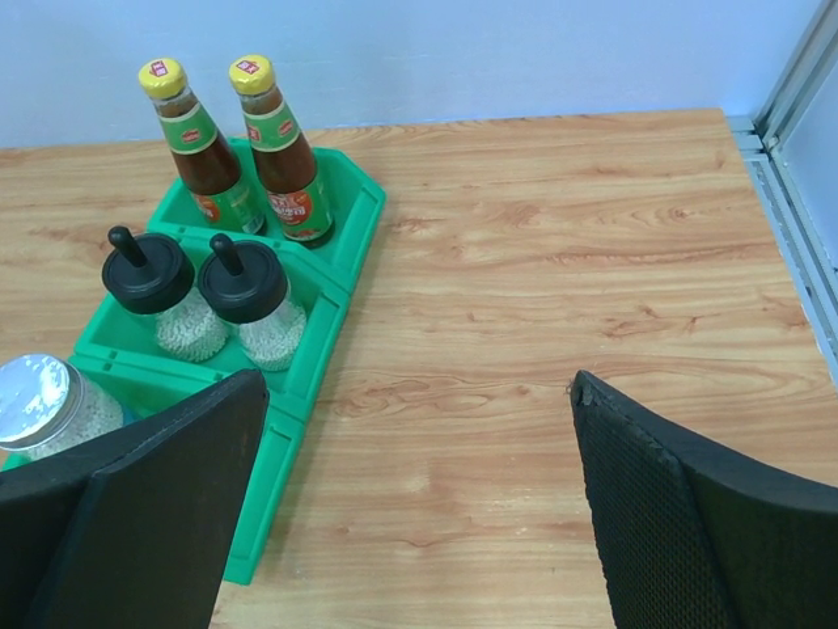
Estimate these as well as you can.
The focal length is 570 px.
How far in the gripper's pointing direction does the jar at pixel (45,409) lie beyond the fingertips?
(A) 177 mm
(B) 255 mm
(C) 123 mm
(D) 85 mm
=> D
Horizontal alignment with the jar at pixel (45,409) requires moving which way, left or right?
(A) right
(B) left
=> B
